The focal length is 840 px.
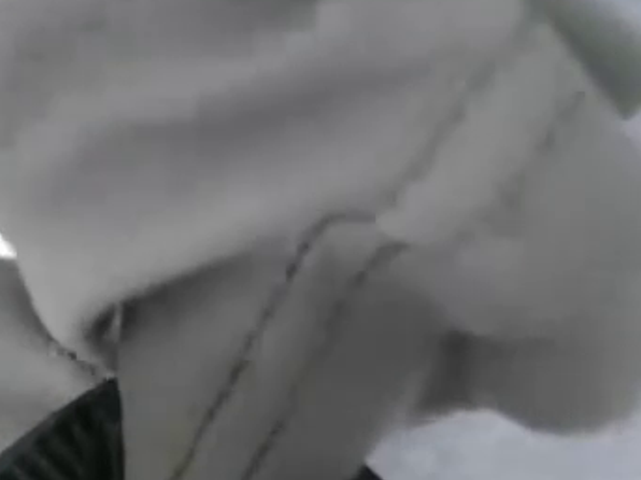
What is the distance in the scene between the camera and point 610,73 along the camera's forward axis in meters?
0.113

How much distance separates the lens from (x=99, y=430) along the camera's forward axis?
116mm

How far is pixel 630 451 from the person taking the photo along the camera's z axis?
0.150m

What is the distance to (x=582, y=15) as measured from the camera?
0.110 m

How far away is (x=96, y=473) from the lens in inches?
4.30

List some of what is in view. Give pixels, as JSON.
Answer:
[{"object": "dark shirt", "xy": [187, 101]}]

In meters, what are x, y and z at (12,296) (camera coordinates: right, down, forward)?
(-0.048, 0.009, 0.129)

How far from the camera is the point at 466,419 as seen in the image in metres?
0.146

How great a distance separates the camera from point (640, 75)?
116 millimetres

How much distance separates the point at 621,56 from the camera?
0.373ft
